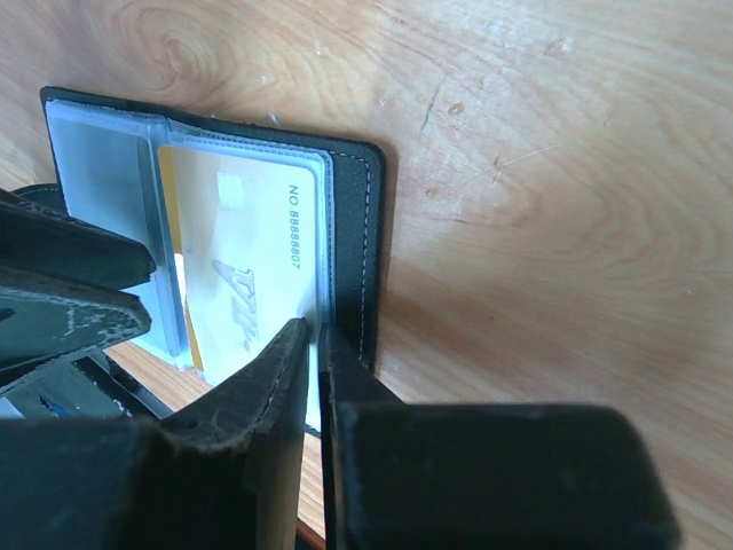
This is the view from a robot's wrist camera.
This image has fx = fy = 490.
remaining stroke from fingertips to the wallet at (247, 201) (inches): 0.9
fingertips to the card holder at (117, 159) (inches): 3.6
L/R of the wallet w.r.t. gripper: left
